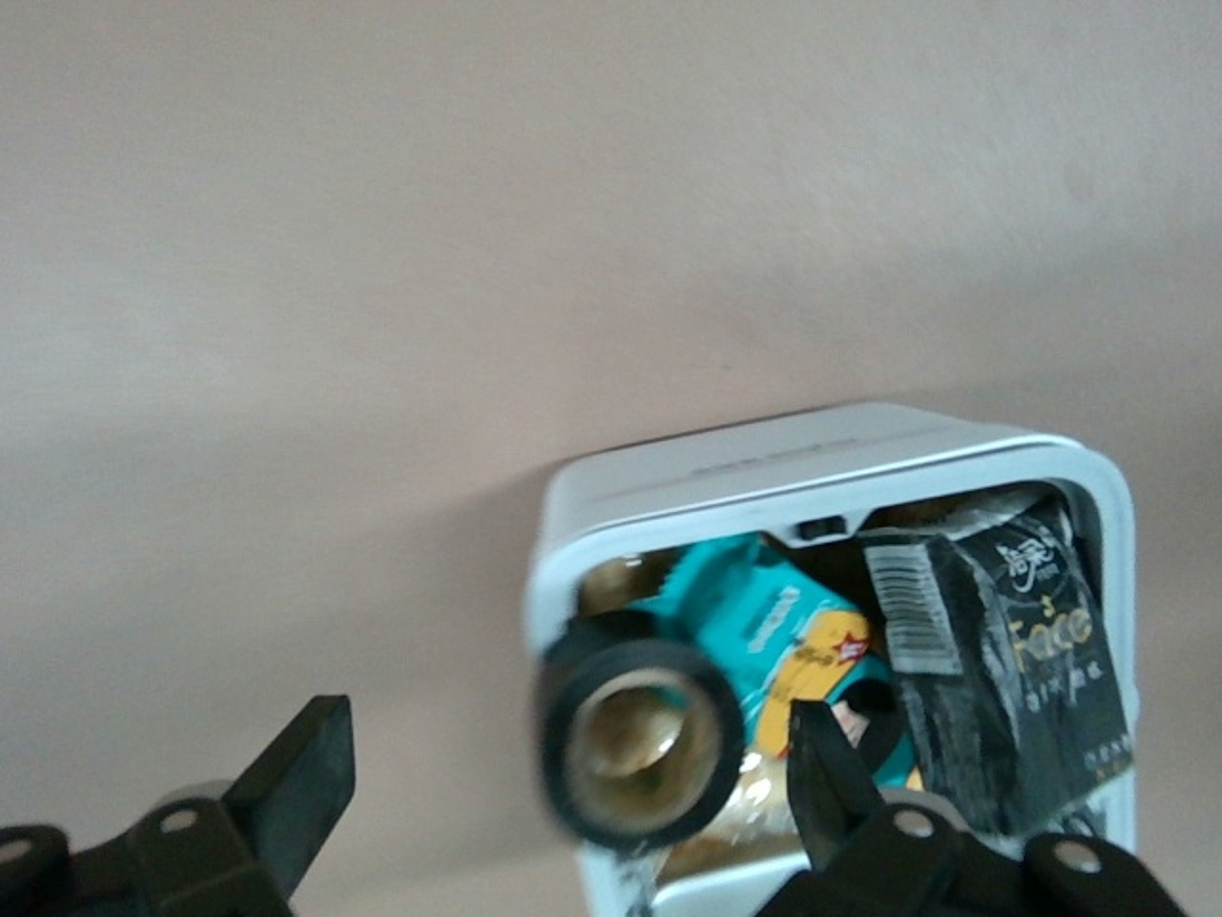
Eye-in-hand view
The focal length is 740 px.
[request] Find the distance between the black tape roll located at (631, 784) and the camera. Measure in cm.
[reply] 17.7
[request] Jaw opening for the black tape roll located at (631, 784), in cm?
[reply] 4.8
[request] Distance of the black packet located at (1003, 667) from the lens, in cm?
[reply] 17.3
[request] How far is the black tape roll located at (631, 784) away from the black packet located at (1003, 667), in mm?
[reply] 92
